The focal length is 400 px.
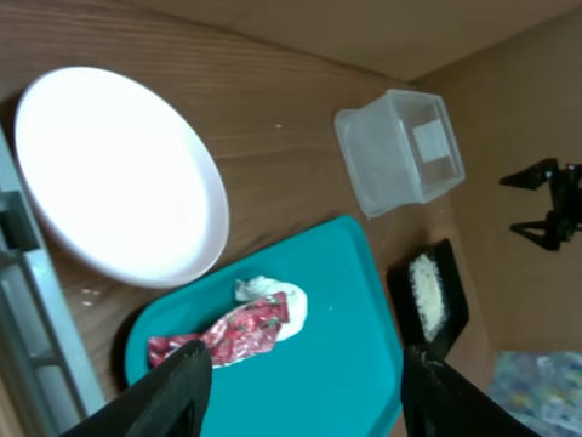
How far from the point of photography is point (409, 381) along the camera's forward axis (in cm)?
8.8

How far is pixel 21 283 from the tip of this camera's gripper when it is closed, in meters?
0.174

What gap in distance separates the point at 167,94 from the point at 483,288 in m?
1.017

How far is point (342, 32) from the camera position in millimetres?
596

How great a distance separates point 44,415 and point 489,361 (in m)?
1.119

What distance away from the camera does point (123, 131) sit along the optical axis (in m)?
0.350

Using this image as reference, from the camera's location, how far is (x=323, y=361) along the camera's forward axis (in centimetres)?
48.1

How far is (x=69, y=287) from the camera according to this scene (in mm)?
289

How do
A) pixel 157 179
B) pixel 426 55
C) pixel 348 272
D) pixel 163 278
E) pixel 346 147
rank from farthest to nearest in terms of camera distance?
pixel 426 55, pixel 346 147, pixel 348 272, pixel 157 179, pixel 163 278

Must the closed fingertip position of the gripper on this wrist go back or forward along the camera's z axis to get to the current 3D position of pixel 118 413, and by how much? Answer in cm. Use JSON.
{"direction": "back", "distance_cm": 3.4}

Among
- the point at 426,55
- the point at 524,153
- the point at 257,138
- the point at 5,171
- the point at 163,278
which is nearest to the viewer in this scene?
the point at 5,171

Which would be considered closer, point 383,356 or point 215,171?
point 215,171

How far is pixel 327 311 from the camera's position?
512mm

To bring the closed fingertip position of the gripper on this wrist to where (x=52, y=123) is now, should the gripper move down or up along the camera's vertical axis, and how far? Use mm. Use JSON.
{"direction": "up", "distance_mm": 106}

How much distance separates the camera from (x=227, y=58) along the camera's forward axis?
0.481 metres

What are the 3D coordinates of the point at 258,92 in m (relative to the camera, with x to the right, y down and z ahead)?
(-0.041, -0.162, 0.512)

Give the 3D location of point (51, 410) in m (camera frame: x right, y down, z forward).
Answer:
(-0.126, 0.101, 0.211)

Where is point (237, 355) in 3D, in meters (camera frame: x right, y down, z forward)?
(-0.048, 0.122, 0.353)

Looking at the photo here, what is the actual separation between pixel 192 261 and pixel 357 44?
49.3 centimetres

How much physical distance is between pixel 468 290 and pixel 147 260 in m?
0.947

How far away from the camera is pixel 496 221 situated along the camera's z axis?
1.040m

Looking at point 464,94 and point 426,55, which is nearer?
point 426,55

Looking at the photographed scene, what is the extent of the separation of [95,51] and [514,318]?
114.5 cm

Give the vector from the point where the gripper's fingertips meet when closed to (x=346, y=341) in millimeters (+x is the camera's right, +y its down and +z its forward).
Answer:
(72, 132, 433)

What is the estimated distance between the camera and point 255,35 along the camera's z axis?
525mm

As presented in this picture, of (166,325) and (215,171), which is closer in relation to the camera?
(166,325)

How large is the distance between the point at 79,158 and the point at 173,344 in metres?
0.167
